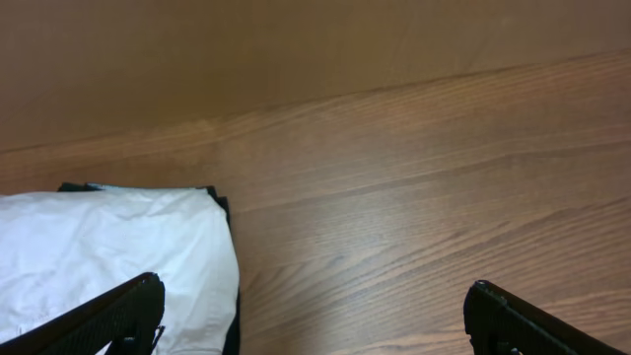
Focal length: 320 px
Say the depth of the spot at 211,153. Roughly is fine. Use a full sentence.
The camera sees the spot at 211,153 at a depth of 50 centimeters.
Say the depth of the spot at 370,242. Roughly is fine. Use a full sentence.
The camera sees the spot at 370,242 at a depth of 46 centimeters.
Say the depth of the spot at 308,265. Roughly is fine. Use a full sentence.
The camera sees the spot at 308,265 at a depth of 45 centimeters.
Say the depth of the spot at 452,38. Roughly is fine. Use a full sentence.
The camera sees the spot at 452,38 at a depth of 45 centimeters.
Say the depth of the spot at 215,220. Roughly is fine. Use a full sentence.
The camera sees the spot at 215,220 at a depth of 37 centimeters.
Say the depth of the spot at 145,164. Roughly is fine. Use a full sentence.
The camera sees the spot at 145,164 at a depth of 50 centimeters.
